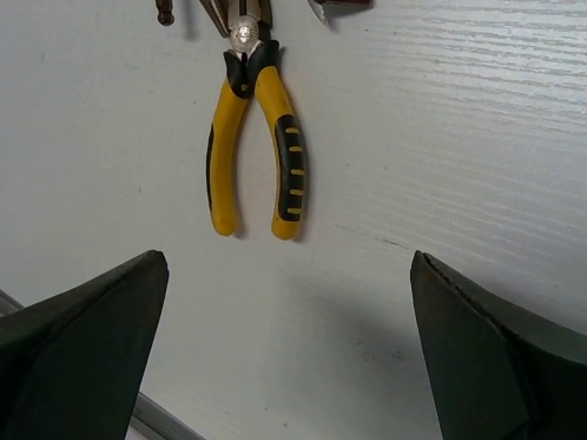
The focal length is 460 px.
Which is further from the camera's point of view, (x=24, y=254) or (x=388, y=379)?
(x=24, y=254)

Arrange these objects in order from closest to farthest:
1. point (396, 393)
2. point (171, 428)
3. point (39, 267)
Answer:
1. point (396, 393)
2. point (171, 428)
3. point (39, 267)

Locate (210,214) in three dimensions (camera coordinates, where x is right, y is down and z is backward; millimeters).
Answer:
(-44, -3, -248)

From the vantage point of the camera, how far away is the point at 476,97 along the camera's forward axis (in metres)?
0.182

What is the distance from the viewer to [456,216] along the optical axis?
191 mm

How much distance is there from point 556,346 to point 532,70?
133 mm

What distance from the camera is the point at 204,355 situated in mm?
280

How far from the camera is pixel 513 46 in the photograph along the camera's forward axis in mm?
174

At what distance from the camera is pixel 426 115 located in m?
0.195

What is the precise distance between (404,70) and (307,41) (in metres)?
0.053

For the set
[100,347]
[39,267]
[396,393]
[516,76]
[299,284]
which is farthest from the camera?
[39,267]

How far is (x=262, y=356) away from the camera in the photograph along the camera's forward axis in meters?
0.256

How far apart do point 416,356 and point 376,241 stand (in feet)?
0.180

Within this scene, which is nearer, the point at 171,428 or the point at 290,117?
the point at 290,117

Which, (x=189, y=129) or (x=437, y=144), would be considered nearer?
(x=437, y=144)

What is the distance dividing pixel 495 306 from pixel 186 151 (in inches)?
8.42

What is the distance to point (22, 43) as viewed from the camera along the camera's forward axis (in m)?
0.360

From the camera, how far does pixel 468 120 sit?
0.607 feet

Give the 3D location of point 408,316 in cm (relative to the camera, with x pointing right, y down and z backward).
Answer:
(5.2, 4.3, -20.7)

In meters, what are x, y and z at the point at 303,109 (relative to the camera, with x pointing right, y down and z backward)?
(0.005, -0.055, -0.227)

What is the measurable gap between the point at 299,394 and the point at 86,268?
0.189m

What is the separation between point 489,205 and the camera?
184 millimetres

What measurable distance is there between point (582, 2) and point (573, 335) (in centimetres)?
13.7
